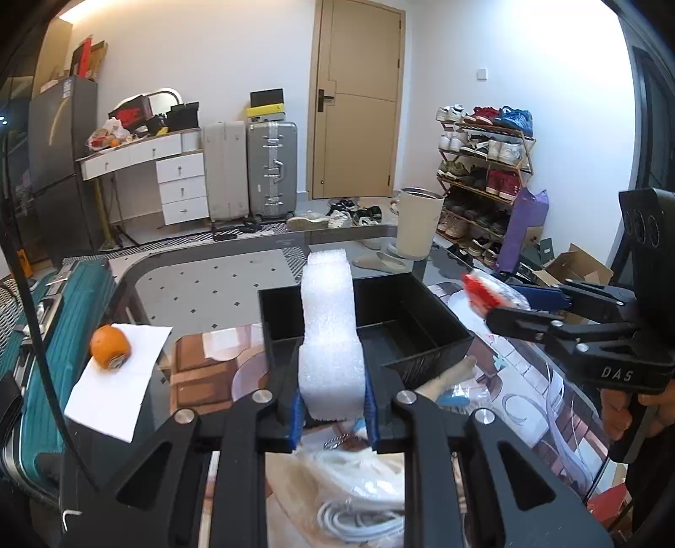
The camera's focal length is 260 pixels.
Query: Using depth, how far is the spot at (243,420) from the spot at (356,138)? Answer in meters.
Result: Around 2.53m
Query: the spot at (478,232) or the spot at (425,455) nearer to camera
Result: The spot at (425,455)
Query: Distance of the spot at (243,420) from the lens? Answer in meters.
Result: Around 0.07m
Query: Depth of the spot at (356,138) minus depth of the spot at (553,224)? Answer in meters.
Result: Around 1.08m
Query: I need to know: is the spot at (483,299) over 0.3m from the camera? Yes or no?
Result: No
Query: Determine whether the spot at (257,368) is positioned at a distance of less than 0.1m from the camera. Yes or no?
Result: No
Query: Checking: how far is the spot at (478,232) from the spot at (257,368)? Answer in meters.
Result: Around 1.82m
